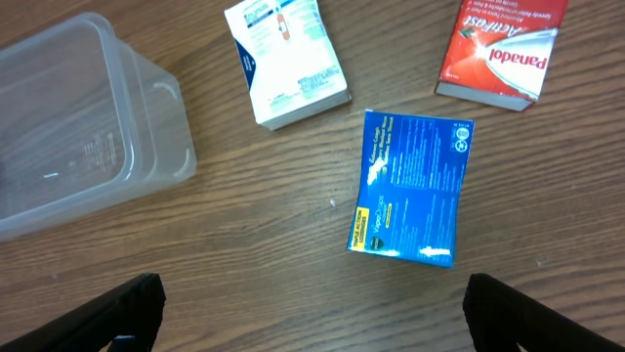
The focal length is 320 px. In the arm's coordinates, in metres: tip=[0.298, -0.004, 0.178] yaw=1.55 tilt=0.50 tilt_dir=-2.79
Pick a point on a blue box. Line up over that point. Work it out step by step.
Blue box: pixel (415, 146)
Spot straight below the gripper: (350, 226)
Error right in the image ≈ 0.049 m
Error up in the image ≈ 0.061 m
Image right, in the arm's axes = (cos(yaw), sin(yaw)) = (cos(1.55), sin(1.55)) = (0.021, 1.000)
Image up, in the arm's axes = (-sin(yaw), cos(yaw)) = (-1.000, 0.021)
Move = error right × image right + error up × image up = 0.049 × (0.021, 1.000) + 0.061 × (-1.000, 0.021) = (-0.060, 0.050) m
New position = tip + move = (0.298, -0.004) + (-0.060, 0.050) = (0.238, 0.046) m
Distance to move = √((-0.060)² + 0.050²) = 0.078 m
Lined up already (within 0.02 m)? 0.078 ≥ 0.02, so no
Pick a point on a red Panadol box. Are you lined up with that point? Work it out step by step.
Red Panadol box: pixel (493, 71)
Spot straight below the gripper: (350, 226)
Error right in the image ≈ 0.106 m
Error up in the image ≈ 0.115 m
Image right, in the arm's axes = (cos(yaw), sin(yaw)) = (cos(1.55), sin(1.55)) = (0.021, 1.000)
Image up, in the arm's axes = (-sin(yaw), cos(yaw)) = (-1.000, 0.021)
Move = error right × image right + error up × image up = 0.106 × (0.021, 1.000) + 0.115 × (-1.000, 0.021) = (-0.113, 0.108) m
New position = tip + move = (0.298, -0.004) + (-0.113, 0.108) = (0.185, 0.104) m
Distance to move = √((-0.113)² + 0.108²) = 0.156 m
Lined up (within 0.02 m)? 0.156 ≥ 0.02, so no
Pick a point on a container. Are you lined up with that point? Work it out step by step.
Container: pixel (96, 143)
Spot straight below the gripper: (350, 226)
Error right in the image ≈ -0.278 m
Error up in the image ≈ 0.077 m
Image right, in the arm's axes = (cos(yaw), sin(yaw)) = (cos(1.55), sin(1.55)) = (0.021, 1.000)
Image up, in the arm's axes = (-sin(yaw), cos(yaw)) = (-1.000, 0.021)
Move = error right × image right + error up × image up = -0.278 × (0.021, 1.000) + 0.077 × (-1.000, 0.021) = (-0.083, -0.276) m
New position = tip + move = (0.298, -0.004) + (-0.083, -0.276) = (0.215, -0.280) m
Distance to move = √((-0.083)² + (-0.276)²) = 0.288 m
Lined up (within 0.02 m)? 0.288 ≥ 0.02, so no
